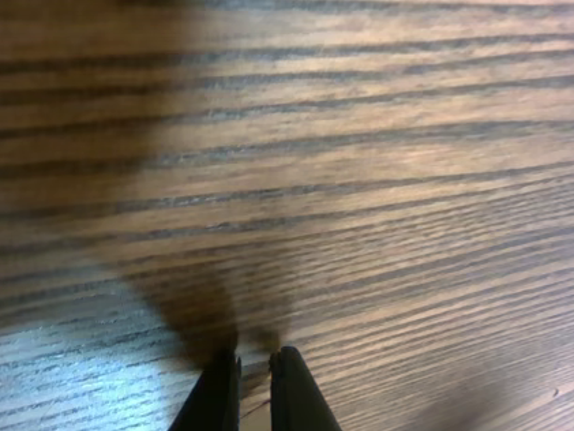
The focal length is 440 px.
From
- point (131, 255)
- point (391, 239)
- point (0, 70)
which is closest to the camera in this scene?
point (0, 70)

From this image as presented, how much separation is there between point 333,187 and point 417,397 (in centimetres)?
9.4

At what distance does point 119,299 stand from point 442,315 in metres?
0.09

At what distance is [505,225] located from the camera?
0.11 m

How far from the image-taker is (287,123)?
7.0 centimetres

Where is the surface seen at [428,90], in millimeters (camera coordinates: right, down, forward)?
(24, -21, 78)

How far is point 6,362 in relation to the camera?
0.238 ft

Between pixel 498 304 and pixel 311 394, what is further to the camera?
pixel 498 304

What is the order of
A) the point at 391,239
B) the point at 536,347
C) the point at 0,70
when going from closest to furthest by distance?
the point at 0,70
the point at 391,239
the point at 536,347

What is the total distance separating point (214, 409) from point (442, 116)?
0.06m

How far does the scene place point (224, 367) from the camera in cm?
8.1

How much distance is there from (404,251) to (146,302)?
56 millimetres

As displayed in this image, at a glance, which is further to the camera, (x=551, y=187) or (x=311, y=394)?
(x=551, y=187)

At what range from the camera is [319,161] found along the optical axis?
7.7 centimetres

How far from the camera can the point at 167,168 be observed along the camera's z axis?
0.215ft

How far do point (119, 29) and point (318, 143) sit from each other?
36 millimetres

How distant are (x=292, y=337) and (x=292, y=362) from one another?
0.052ft

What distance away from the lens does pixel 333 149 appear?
77 mm

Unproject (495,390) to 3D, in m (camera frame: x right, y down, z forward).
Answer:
(0.074, 0.063, 0.165)

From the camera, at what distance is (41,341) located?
0.07 metres

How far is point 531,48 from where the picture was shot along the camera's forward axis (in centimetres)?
8.3

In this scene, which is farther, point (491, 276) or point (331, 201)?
point (491, 276)

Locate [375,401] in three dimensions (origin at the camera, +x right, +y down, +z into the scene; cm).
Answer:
(2.6, 5.5, 13.4)
